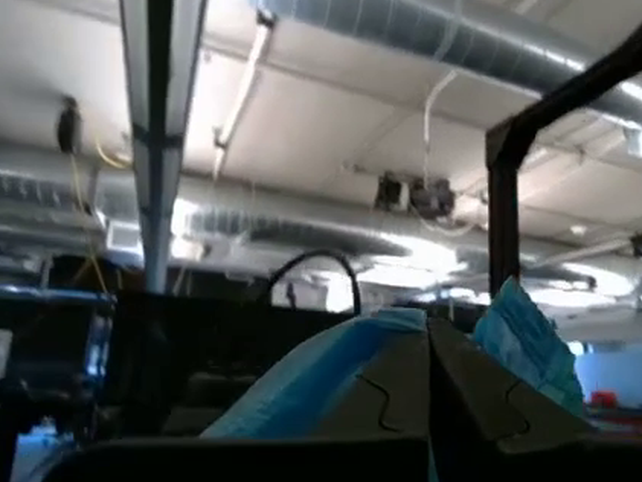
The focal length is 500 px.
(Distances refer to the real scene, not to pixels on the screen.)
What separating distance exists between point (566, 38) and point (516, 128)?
1.692 meters

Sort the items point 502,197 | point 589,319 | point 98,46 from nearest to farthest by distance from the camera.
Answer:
point 502,197 < point 98,46 < point 589,319

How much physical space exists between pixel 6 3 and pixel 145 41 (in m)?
1.734

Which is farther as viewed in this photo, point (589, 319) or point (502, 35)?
point (589, 319)

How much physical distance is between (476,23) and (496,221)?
4.872 feet

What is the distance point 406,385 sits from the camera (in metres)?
0.071

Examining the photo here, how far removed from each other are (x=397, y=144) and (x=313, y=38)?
1160mm

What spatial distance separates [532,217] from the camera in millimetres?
4488

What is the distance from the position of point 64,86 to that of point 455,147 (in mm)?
2612

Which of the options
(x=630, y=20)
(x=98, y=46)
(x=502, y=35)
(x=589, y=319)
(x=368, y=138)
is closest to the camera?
(x=502, y=35)

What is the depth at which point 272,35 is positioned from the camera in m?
2.691

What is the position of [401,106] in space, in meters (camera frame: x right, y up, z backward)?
(0.523, 0.861, -3.147)

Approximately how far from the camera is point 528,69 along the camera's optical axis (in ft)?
6.530

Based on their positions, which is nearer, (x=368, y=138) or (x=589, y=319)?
(x=368, y=138)

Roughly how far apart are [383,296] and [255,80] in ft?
9.233

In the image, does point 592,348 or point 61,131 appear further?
point 592,348

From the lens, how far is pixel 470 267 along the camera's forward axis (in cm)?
485.6

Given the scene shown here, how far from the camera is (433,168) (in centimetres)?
387.4

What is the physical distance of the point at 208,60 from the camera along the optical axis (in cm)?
294.3

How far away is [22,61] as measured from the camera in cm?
318.8

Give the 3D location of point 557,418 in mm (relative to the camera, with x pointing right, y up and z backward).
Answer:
(30, -23, -59)

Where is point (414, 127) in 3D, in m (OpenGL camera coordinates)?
(0.645, 0.777, -3.364)

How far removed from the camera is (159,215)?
3.126 m
